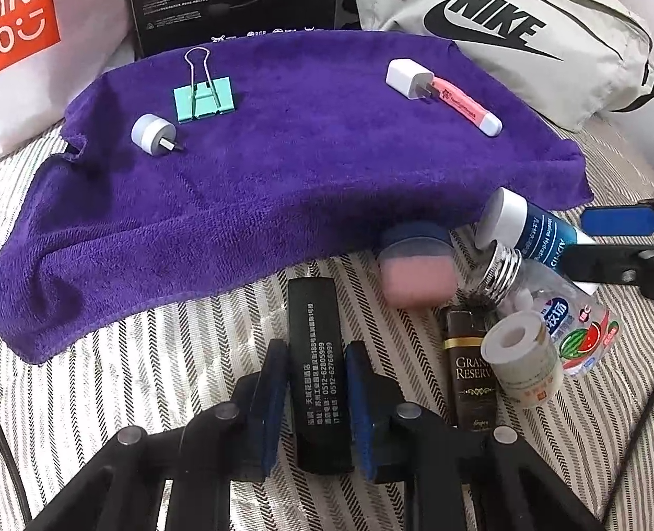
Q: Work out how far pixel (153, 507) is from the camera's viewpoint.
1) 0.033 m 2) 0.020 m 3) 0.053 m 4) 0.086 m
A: 3) 0.053 m
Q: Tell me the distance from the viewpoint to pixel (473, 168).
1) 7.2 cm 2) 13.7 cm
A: 2) 13.7 cm
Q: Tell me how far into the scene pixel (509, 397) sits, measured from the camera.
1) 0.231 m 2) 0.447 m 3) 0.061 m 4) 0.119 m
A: 4) 0.119 m
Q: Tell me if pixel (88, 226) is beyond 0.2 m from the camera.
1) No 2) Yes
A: 1) No
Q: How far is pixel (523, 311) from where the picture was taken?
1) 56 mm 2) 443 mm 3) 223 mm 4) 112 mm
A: 4) 112 mm
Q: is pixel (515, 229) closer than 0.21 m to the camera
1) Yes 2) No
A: 1) Yes
